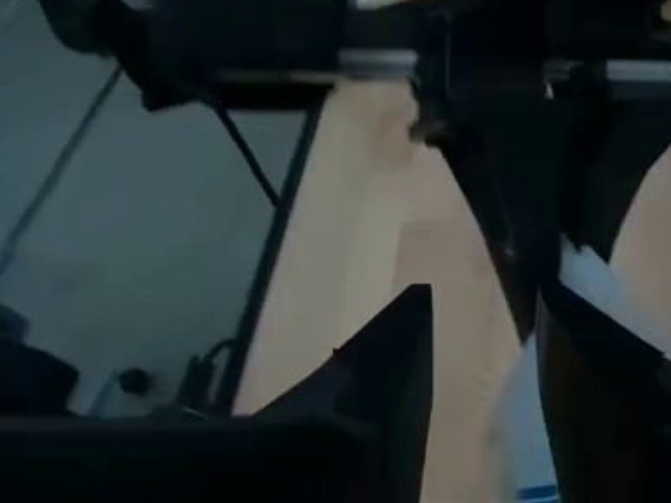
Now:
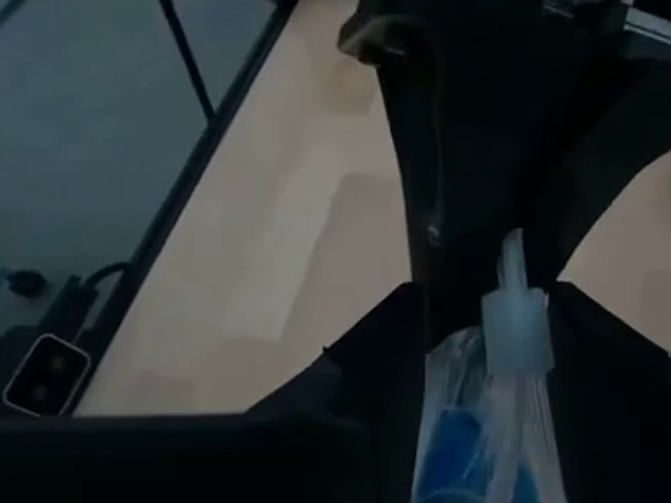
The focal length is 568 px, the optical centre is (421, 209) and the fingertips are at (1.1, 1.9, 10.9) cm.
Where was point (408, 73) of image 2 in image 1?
[463, 147]
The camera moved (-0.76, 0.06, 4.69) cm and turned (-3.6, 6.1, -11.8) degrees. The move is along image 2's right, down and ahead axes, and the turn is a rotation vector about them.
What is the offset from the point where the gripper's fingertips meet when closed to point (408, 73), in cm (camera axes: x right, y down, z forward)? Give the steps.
Match in image 1: (463, 147)
Lens distortion: small
With the camera's turn undone = (463, 147) rotated by (3.6, -6.1, 11.8) degrees = (418, 115)
Disparity in y = 115 - 73 = 42 px
Pixels from centre = 115 - 209 = -94 px
Depth = (focal length * move down - pixels from centre * move ahead) / disparity = (568 * 0.06 - (-94) * 4.69) / 42 = (34.08 - (-440.86)) / 42 = 474.94 / 42 = 11.3 cm
Right of the camera = (x - centre x) * depth / focal length = (408 - 421) * 11.3 / 568 = -0.3 cm
Down from the camera = (y - centre y) * depth / focal length = (73 - 209) * 11.3 / 568 = -2.7 cm
From the fingertips = (right, down, depth) - fingertips = (-0.3, -2.7, 11.3) - (1.1, 1.9, 10.9) = (-1.4, -4.6, 0.4) cm
Would the fingertips close on that exact spot? no
